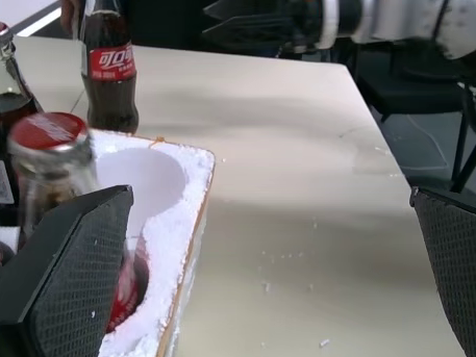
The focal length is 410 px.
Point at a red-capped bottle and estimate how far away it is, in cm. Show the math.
Location: (108, 67)
Edge pixels: (83, 49), (132, 47)
Apparent size = sqrt((132 - 83)^2 + (49 - 47)^2) = 49 px
Actual size: about 4.8 cm
Depth = focal length * actual size / apparent size = 410 * 4.8 / 49 = 40.2 cm
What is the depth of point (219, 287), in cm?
31.8
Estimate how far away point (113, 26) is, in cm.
39.7
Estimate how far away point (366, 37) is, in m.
0.381
